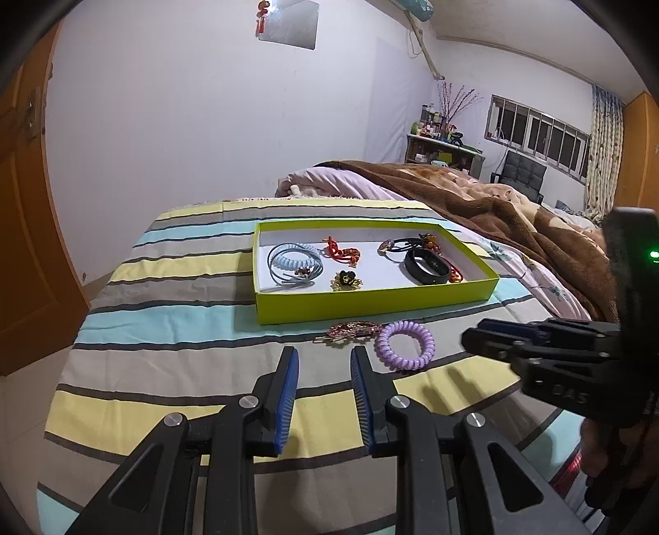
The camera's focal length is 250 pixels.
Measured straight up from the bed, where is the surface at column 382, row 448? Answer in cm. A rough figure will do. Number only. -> 9
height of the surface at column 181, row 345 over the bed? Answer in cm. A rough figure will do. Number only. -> 0
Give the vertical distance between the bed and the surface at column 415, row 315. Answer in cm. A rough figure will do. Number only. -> 0
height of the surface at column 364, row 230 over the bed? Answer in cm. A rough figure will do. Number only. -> 2
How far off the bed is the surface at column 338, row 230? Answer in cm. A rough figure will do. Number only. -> 2
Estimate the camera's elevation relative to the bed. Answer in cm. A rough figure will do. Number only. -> 16
